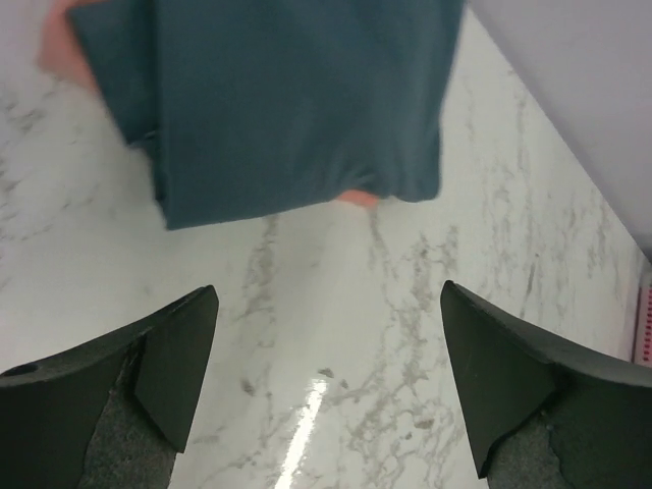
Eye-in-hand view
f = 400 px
forward reach from the fingertips to the folded slate-blue t-shirt located at (x=295, y=102): 0.12m.
L/R of the folded slate-blue t-shirt located at (x=295, y=102) w.r.t. gripper: Left.
